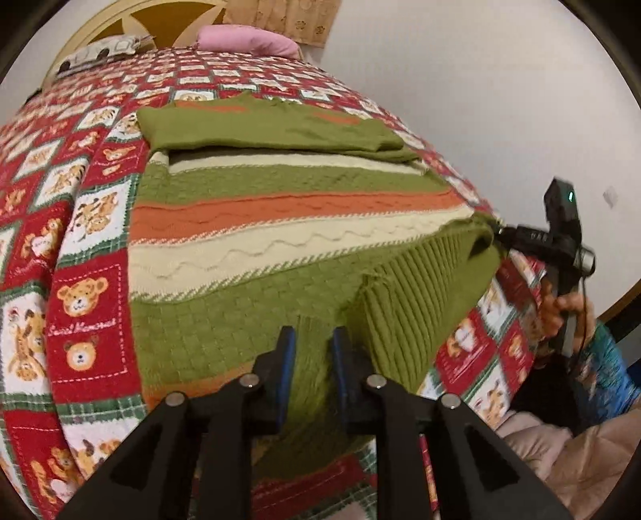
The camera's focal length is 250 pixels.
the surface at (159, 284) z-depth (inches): 5
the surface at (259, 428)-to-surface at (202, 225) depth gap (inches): 3
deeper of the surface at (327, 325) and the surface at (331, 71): surface at (331, 71)
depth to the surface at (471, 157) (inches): 45
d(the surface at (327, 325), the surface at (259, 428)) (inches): 3
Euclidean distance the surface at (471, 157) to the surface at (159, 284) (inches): 64
